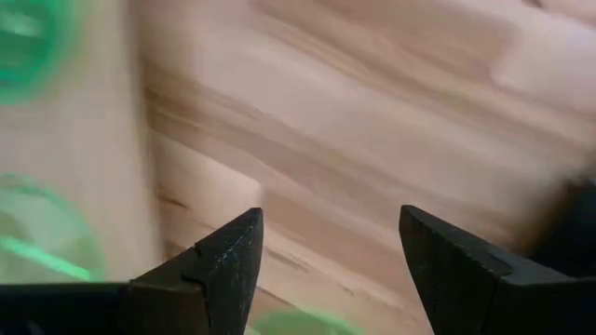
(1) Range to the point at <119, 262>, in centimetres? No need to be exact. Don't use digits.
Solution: Twenty-eight centimetres
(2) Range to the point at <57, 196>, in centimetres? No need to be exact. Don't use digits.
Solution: Twenty-four centimetres
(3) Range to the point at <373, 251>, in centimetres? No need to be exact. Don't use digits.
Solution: Twenty-three centimetres
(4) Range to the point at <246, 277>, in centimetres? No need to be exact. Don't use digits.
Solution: Eight centimetres
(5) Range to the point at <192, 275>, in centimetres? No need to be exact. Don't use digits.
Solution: Six centimetres
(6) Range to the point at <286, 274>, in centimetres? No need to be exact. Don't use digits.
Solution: Twenty-six centimetres
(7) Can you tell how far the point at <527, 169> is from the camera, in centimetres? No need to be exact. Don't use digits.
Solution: Twenty centimetres
